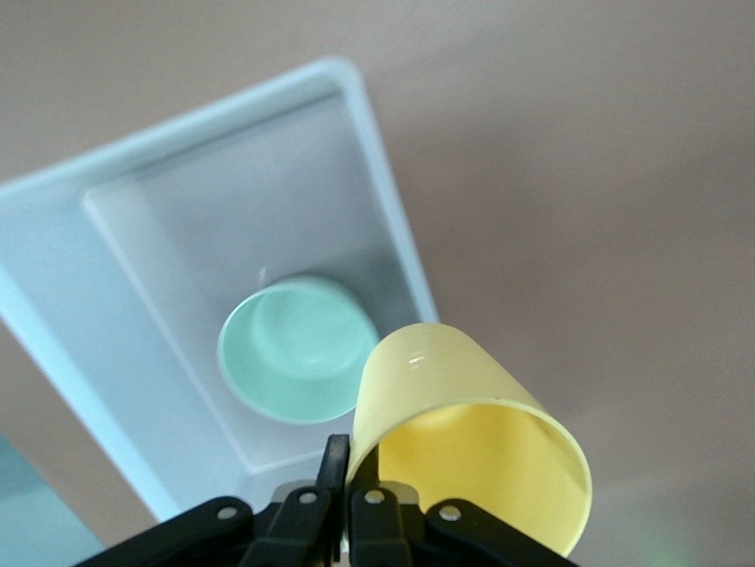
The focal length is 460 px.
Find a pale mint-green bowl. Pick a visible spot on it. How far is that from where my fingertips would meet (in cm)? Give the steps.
Where the fingertips would meet: at (352, 461), depth ≈ 16.4 cm
Pale mint-green bowl: at (296, 349), depth ≈ 39.4 cm
Ahead = object depth − fingertip depth = 39.4 − 16.4 = 23.0 cm
Right of the fingertips ≈ -6.2 cm
Down from the fingertips ≈ -1.0 cm
Total distance = √(ahead² + right² + down²) = √(23.0² + (-6.2)² + (-1.0)²) = 23.8 cm
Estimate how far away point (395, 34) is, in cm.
29.7
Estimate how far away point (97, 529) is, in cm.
50.8
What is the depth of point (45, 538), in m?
0.519
